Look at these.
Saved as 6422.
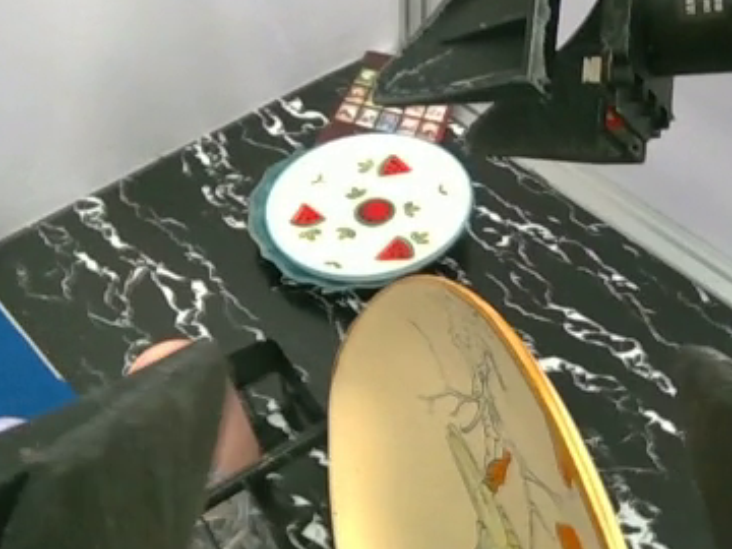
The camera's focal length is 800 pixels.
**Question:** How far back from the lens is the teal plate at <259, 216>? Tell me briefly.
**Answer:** Close to 80.1 cm.

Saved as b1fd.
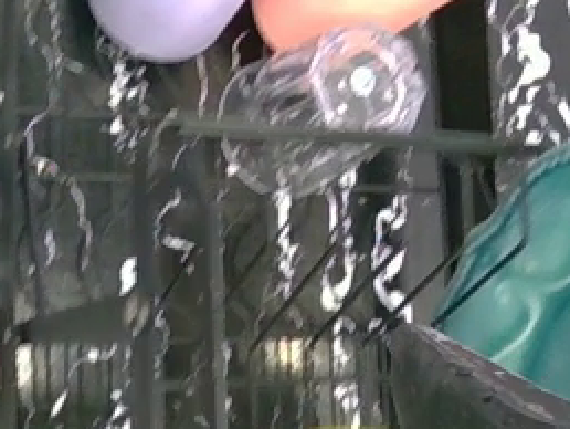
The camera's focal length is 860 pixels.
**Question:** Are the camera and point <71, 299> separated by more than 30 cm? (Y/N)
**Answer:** Y

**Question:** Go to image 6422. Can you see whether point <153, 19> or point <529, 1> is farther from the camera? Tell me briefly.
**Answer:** Point <153, 19>, I'd say.

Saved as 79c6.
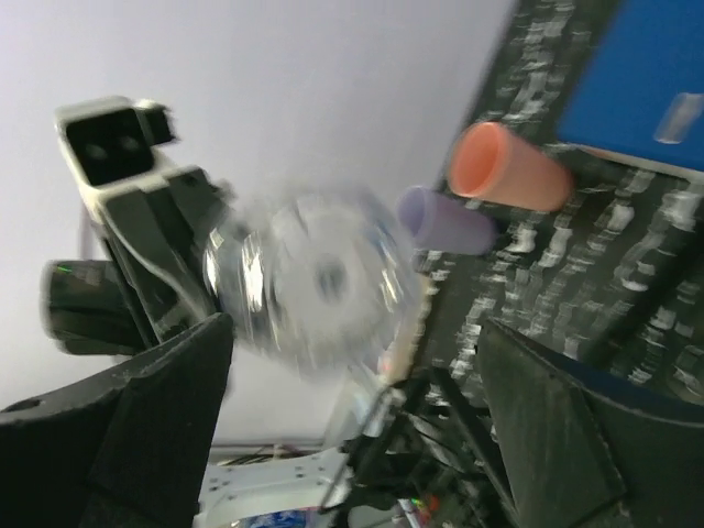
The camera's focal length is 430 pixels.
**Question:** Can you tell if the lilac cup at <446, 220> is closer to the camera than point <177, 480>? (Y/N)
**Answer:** N

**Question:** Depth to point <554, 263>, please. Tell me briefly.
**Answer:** Estimated at 52.3 cm.

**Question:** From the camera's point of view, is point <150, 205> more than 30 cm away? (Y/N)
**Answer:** N

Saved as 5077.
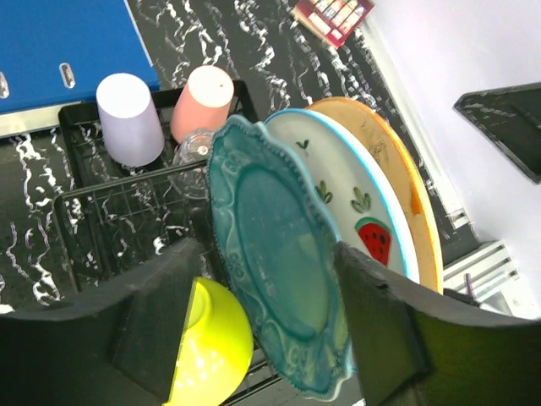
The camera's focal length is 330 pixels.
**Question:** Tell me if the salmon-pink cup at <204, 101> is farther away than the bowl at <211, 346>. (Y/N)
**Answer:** Y

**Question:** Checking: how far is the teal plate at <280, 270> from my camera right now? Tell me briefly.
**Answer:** The depth is 26.1 cm.

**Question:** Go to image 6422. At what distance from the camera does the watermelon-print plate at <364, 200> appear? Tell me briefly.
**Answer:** The camera is 80.5 cm from the watermelon-print plate at <364, 200>.

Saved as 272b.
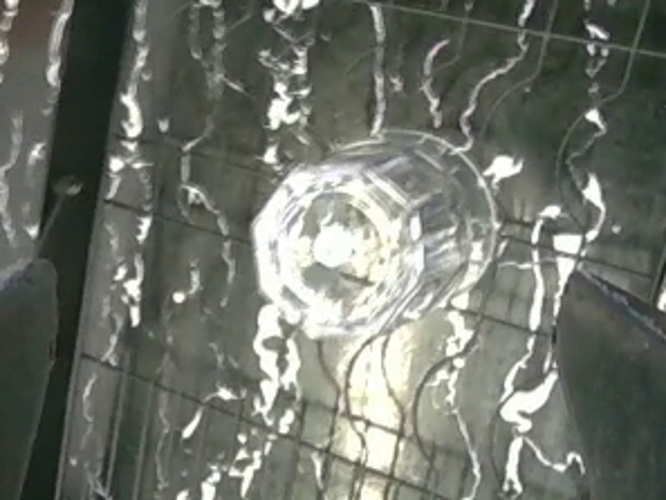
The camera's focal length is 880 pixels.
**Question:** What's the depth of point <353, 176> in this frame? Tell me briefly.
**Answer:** The camera is 31.4 cm from point <353, 176>.

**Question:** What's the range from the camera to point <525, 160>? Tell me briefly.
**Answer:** Roughly 39.9 cm.

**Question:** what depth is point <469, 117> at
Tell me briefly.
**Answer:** Point <469, 117> sits about 40.5 cm away.

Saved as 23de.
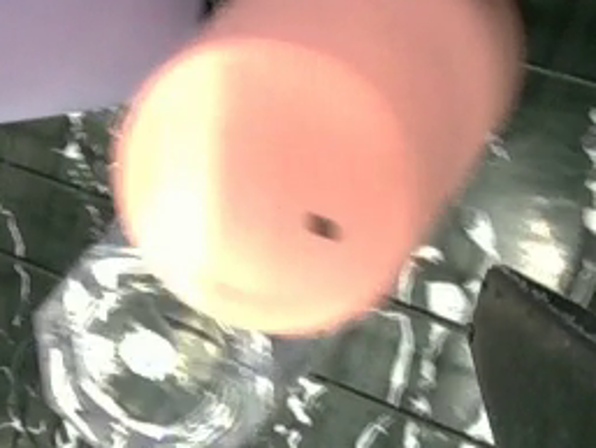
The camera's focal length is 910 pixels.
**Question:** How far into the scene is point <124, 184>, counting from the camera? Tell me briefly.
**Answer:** Maybe 18.0 cm.

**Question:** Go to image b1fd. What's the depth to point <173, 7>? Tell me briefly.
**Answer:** 43.4 cm, roughly.

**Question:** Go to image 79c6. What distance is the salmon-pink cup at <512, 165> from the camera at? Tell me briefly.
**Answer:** It's roughly 46.3 cm from the lens.

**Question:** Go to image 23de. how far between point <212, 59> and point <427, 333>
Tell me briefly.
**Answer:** Estimated: 19.6 cm.

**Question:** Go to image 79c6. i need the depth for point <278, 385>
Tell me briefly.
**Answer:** Somewhere near 87.5 cm.

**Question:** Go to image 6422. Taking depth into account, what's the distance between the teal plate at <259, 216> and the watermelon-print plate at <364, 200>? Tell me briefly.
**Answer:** Approximately 10.5 cm.

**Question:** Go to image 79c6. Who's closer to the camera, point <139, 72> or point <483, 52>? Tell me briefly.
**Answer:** The nearer one is point <139, 72>.

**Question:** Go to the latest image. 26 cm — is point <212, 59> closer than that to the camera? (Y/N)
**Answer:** Y

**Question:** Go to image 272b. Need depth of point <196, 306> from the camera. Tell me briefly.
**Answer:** Somewhere near 48.1 cm.

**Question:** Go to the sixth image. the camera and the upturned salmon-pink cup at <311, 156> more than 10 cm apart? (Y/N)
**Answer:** Y

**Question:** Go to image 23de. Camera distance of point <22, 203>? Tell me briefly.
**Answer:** About 36.9 cm.

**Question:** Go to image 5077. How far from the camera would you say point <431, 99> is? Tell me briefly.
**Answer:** It's 75.4 cm away.

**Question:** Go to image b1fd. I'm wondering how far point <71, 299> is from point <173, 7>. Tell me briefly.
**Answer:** They're about 16.7 cm apart.

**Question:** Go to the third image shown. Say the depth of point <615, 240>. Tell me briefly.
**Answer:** That's 46.1 cm.

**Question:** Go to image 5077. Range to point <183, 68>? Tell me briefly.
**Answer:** The camera is 60.3 cm from point <183, 68>.

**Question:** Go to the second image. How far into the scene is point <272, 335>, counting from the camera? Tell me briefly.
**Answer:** Looks like 52.4 cm.

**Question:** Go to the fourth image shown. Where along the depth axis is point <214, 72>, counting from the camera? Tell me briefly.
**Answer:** About 44.1 cm.

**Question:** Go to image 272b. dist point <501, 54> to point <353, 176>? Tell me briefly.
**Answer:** Roughly 12.3 cm.

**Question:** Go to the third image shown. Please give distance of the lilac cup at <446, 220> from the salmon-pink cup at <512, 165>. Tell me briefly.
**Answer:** It comes to 12.6 cm.

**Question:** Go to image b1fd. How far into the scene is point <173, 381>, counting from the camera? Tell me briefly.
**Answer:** 48.8 cm, roughly.

